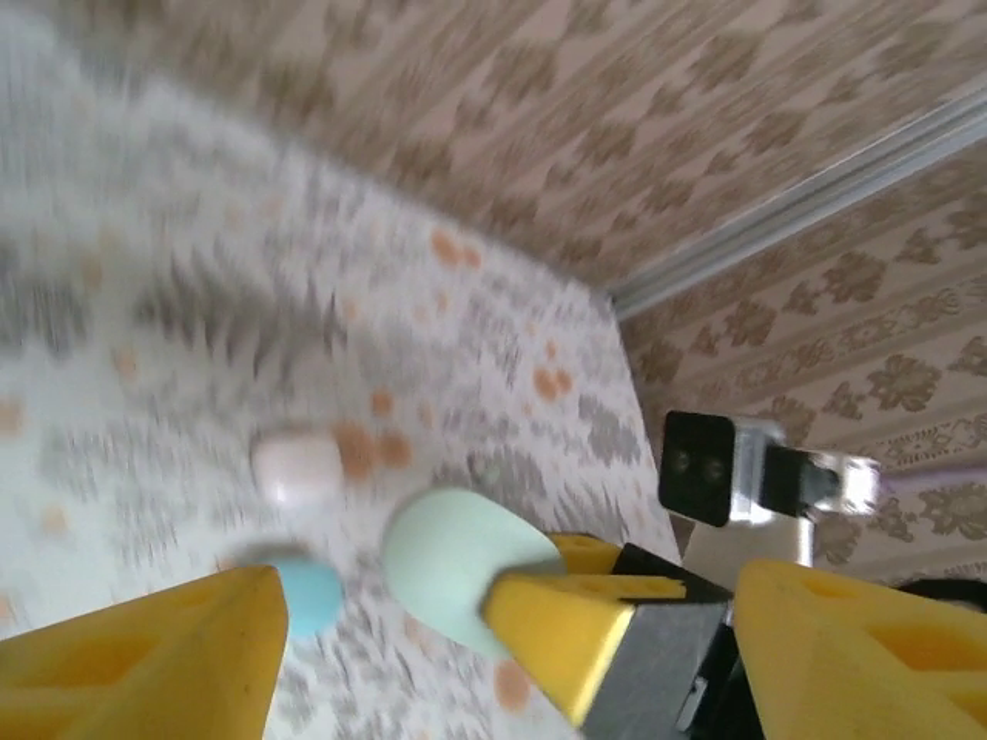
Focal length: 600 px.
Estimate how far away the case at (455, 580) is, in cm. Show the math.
Physical span ≈ 4.0 cm
Endpoints: (427, 626), (501, 507)
Apparent span = √((501 − 427)² + (626 − 507)²) = 140 px
Distance = focal length × physical span ÷ apparent span = 600 × 4.0 ÷ 140 = 17.1 cm
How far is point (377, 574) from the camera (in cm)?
41.1
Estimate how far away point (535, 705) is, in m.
0.471
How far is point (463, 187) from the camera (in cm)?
66.0
